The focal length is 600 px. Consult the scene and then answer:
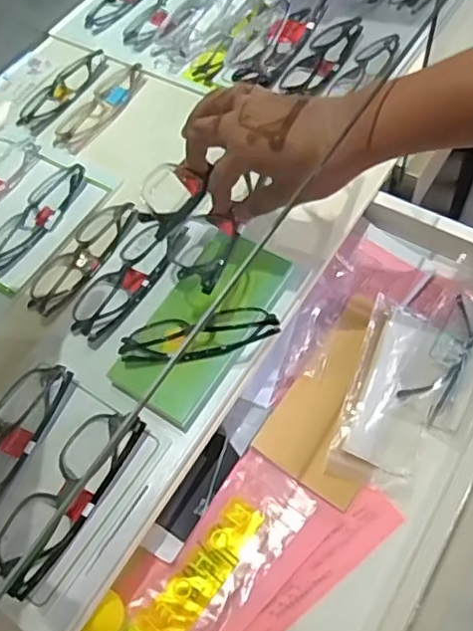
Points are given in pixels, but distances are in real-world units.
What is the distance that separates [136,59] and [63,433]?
19.27 inches

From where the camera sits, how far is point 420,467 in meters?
0.534

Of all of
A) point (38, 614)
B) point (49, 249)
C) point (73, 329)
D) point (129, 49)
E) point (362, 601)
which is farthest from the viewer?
point (129, 49)

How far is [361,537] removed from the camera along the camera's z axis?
20.24 inches

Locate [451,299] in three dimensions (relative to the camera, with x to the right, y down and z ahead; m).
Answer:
(0.214, -0.017, 0.595)

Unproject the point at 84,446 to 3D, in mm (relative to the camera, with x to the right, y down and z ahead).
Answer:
(-125, 107, 491)

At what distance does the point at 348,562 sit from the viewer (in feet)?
1.665

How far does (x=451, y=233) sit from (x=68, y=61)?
0.526 metres

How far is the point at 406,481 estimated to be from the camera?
0.530 meters

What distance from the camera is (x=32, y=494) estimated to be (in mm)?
477

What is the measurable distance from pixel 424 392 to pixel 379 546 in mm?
142

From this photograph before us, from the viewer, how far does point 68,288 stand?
23.39 inches

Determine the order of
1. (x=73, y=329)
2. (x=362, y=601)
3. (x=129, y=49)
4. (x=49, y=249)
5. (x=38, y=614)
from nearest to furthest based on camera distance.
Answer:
1. (x=38, y=614)
2. (x=362, y=601)
3. (x=73, y=329)
4. (x=49, y=249)
5. (x=129, y=49)

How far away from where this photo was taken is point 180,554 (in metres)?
0.516

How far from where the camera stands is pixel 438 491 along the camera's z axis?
525mm

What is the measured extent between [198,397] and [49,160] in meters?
0.344

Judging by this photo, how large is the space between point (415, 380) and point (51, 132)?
1.597 ft

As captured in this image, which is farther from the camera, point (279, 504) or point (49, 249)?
point (49, 249)

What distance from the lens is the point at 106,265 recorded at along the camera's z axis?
58.1 centimetres

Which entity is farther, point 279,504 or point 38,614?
point 279,504

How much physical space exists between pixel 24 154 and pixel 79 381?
297 millimetres

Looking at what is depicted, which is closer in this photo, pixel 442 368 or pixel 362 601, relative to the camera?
pixel 362 601

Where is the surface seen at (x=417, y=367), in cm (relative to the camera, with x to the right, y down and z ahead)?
(17.0, 4.9, 56.3)
